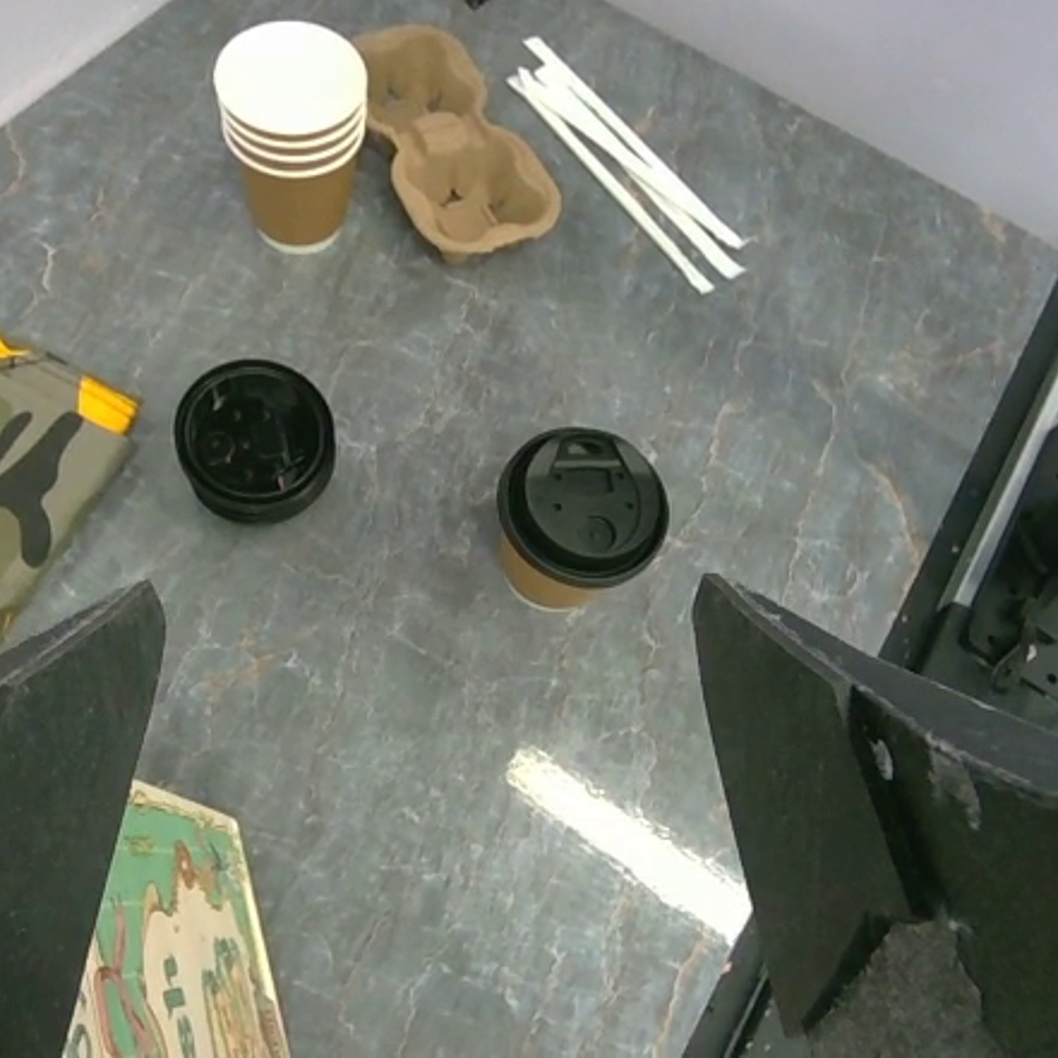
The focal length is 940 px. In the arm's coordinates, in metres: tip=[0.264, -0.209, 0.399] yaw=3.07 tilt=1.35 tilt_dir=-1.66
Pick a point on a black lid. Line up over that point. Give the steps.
Black lid: pixel (255, 433)
Where the gripper would land: (387, 857)
Error right in the picture: about -0.083 m
Error up in the picture: about 0.226 m
Picture right, in the arm's axes = (cos(yaw), sin(yaw)) = (cos(3.07), sin(3.07)) = (-0.997, 0.072)
Picture up, in the arm's axes = (-sin(yaw), cos(yaw)) = (-0.072, -0.997)
Move = error right * picture right + error up * picture up = -0.083 * (-0.997, 0.072) + 0.226 * (-0.072, -0.997) = (0.066, -0.231) m
Goal = tip + move = (0.264, -0.209) + (0.066, -0.231) = (0.330, -0.440) m
Distance to move = sqrt(0.066^2 + (-0.231)^2) = 0.240 m
Already lined up (within 0.02 m)? 0.240 >= 0.02, so no
